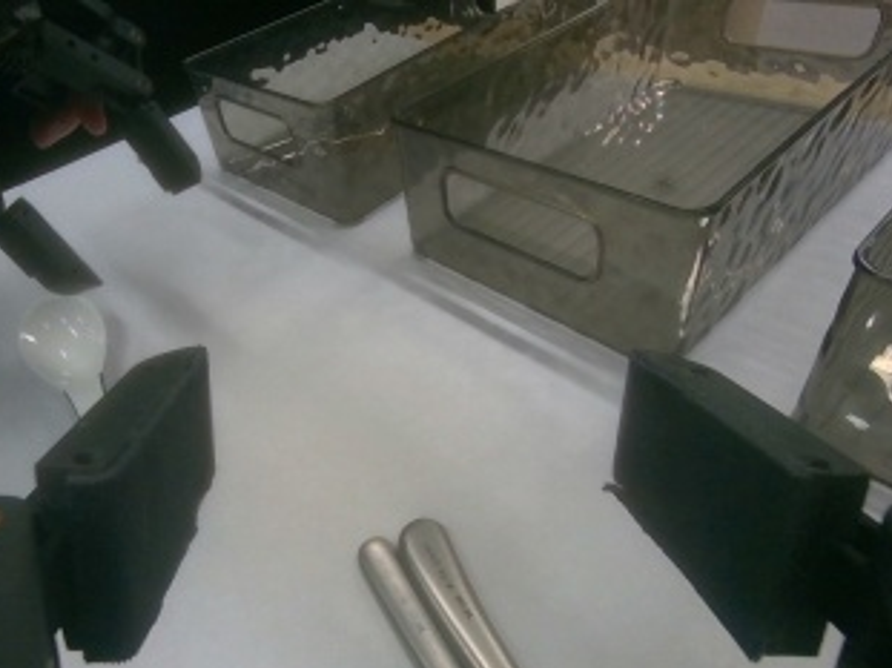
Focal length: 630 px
Along the viewing direction, how far away is the spoon?
=> 31.6 cm
To pick up the spoon, how wide is it across?
=> 4.0 cm
